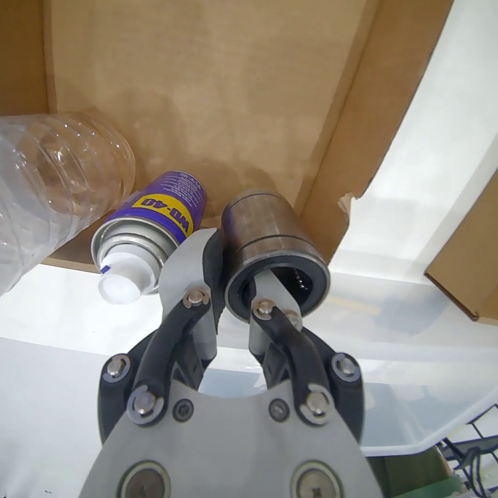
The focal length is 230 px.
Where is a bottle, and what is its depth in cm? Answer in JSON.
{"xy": [31, 180], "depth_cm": 8.1}
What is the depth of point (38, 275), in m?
0.230
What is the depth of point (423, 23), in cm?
8.8
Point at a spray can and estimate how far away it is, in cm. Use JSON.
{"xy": [134, 243], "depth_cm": 10.0}
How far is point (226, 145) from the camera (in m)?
0.165
